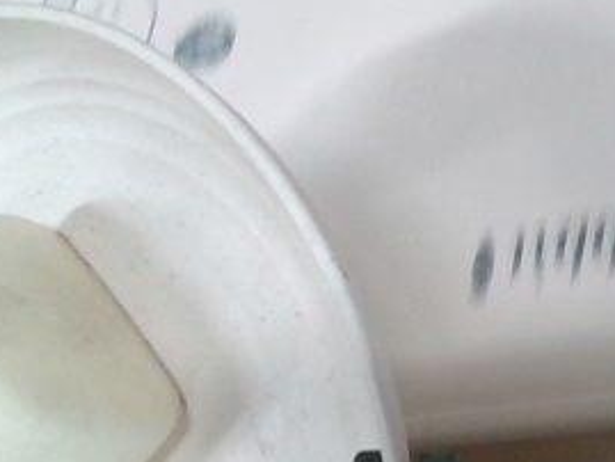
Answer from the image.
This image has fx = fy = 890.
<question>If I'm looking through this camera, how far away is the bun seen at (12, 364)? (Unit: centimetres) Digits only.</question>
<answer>19.0</answer>
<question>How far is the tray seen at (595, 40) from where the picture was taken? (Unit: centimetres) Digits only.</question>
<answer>23.0</answer>
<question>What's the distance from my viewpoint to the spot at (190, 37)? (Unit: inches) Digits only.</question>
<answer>12.1</answer>
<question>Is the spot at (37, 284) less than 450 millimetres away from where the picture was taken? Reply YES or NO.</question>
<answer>YES</answer>
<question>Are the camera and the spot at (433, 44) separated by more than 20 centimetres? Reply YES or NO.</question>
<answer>YES</answer>
